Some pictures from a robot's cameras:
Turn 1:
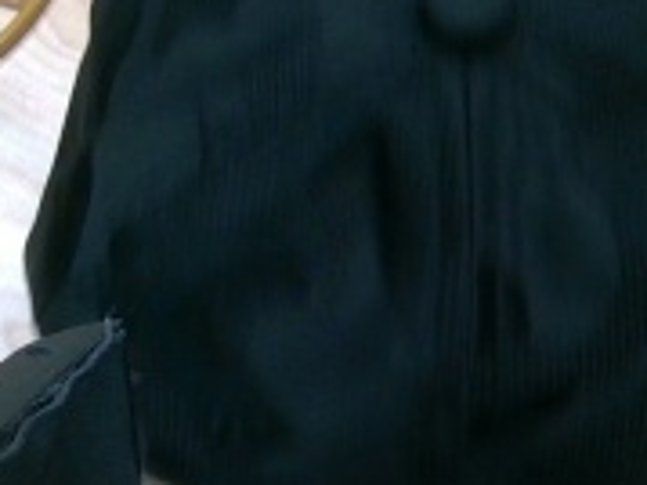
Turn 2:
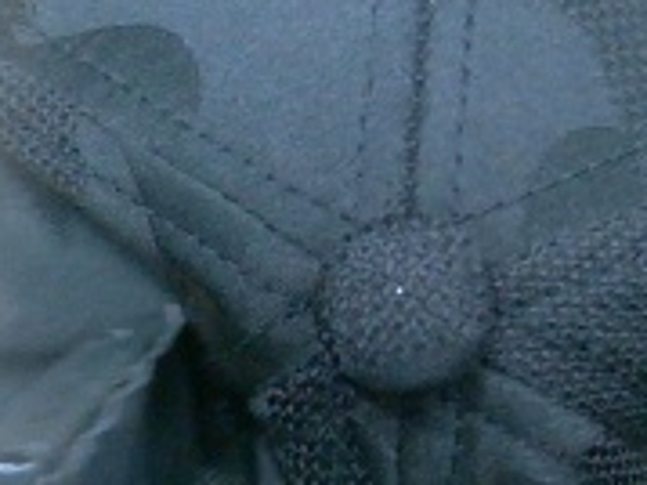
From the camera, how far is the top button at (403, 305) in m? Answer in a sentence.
I'd say 0.076m.
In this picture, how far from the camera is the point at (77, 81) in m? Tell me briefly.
Estimated at 0.087m.
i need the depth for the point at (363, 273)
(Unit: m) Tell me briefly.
Roughly 0.077m from the viewpoint.
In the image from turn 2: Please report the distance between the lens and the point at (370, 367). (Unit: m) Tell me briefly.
0.075m from the camera.
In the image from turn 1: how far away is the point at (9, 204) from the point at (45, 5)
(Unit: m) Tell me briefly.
Around 0.083m.
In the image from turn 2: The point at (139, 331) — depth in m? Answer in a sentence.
It's roughly 0.085m from the lens.
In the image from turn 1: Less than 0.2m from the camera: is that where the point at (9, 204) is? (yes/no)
No
